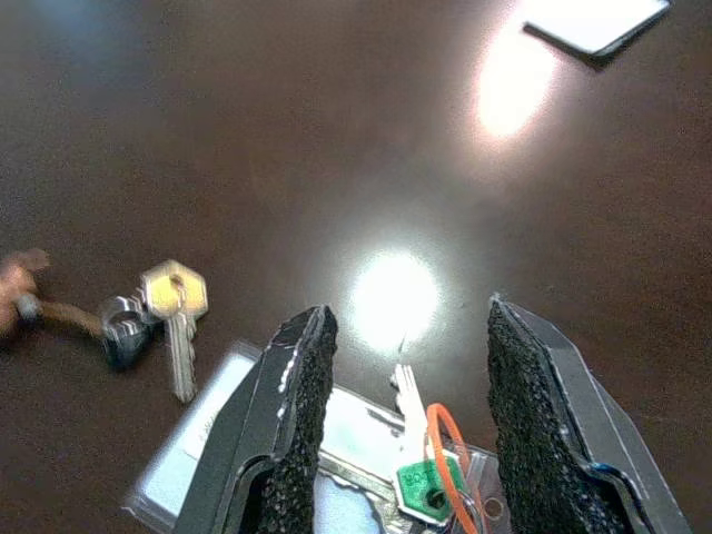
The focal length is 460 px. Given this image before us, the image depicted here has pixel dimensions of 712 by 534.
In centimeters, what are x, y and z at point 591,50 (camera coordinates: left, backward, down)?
(-13.5, -26.1, -12.5)

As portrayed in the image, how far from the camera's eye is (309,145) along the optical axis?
0.712ft

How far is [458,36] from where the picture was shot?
0.900ft

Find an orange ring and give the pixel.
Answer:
(447, 446)

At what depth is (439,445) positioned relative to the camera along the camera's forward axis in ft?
0.434

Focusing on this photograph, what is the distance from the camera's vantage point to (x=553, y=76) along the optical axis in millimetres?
256

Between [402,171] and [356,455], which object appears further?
[402,171]

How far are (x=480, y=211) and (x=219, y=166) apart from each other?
0.391 feet

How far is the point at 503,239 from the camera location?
190 mm

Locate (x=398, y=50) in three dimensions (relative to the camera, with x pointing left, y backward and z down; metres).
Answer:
(-0.023, -0.264, -0.126)

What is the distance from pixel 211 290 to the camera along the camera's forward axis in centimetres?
16.9

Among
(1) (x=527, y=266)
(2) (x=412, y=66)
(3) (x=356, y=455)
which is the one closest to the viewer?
(3) (x=356, y=455)

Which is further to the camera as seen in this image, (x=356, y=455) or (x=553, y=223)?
(x=553, y=223)

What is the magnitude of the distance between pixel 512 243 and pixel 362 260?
0.064 m

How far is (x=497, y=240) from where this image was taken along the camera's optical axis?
19.0cm

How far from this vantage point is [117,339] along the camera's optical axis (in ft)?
0.496

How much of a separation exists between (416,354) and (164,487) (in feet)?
0.293

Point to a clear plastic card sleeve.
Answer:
(178, 467)

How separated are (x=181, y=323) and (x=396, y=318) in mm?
77
